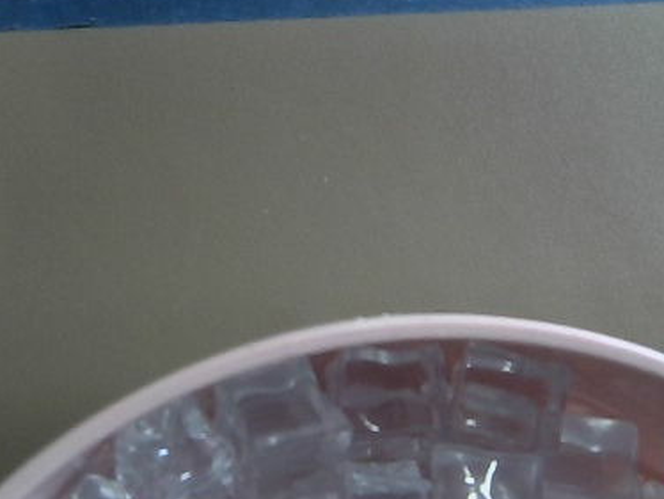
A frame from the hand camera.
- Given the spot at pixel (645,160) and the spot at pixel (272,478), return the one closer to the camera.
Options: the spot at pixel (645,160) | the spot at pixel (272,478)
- the spot at pixel (272,478)
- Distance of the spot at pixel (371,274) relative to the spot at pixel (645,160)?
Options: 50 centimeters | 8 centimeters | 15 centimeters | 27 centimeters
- 8 centimeters
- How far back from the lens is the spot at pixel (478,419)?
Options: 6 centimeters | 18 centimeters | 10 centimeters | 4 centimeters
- 18 centimeters
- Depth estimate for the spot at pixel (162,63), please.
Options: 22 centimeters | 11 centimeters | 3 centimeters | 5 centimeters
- 22 centimeters
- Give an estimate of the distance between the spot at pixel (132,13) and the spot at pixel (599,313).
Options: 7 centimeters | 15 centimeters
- 15 centimeters
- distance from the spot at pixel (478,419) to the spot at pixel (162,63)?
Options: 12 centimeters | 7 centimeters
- 12 centimeters
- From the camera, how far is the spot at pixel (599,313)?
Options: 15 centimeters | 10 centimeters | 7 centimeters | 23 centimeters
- 23 centimeters
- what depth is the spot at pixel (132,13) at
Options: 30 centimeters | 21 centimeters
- 21 centimeters
